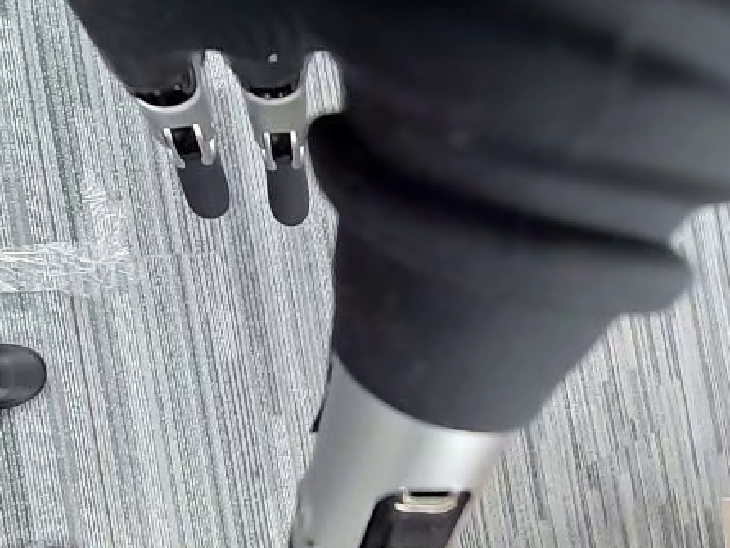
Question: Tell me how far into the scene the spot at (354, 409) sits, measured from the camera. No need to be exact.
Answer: 0.06 metres

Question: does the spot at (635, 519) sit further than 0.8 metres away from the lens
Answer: yes

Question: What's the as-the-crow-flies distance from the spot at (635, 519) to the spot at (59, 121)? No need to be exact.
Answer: 1.27 metres

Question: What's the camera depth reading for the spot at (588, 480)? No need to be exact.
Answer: 0.99 metres

